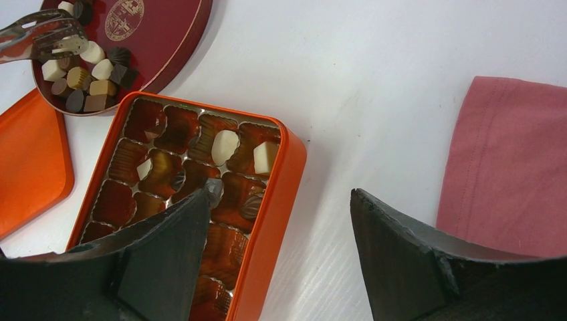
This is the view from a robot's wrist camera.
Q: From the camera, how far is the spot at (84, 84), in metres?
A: The depth is 0.370 metres.
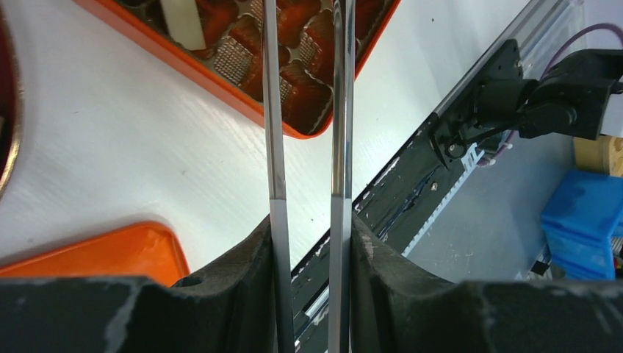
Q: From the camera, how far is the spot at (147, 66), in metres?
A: The depth is 0.215 metres.
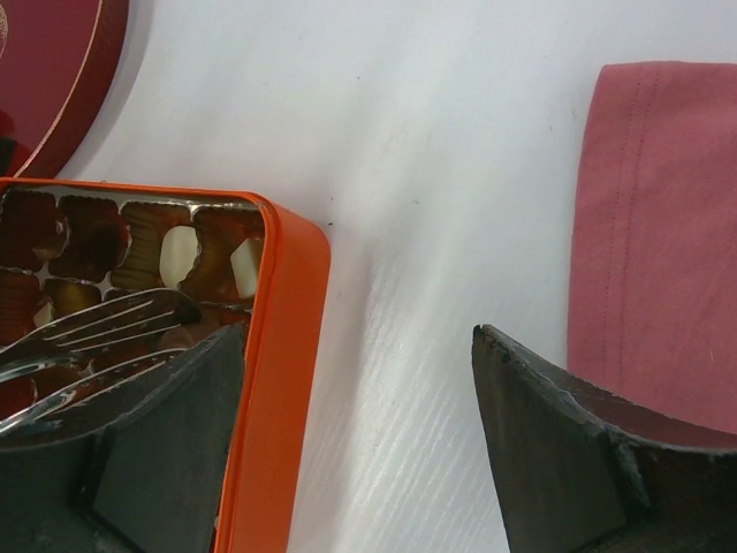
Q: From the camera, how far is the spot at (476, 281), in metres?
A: The depth is 0.228 metres.
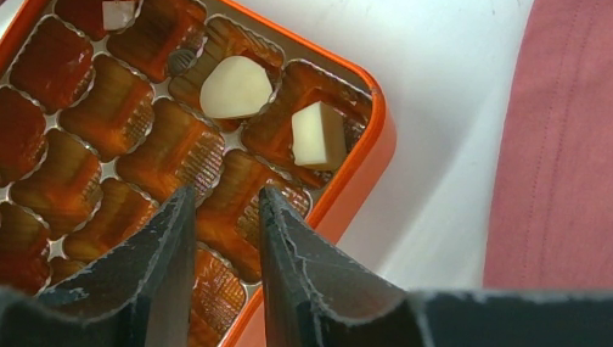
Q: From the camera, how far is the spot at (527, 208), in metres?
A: The depth is 0.230 metres.
